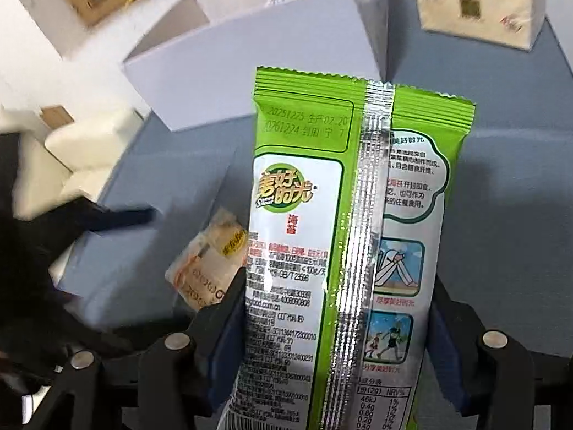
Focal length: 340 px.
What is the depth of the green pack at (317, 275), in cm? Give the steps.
True size ~ 5.8 cm
Endpoints: (247, 265), (431, 293)
Size in the image = sqrt((431 - 247)**2 + (293 - 265)**2) = 186 px
Depth = focal length * true size / size in the image = 340 * 5.8 / 186 = 10.6 cm
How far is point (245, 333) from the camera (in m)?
0.096
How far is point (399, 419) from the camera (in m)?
0.090
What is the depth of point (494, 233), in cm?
20.7
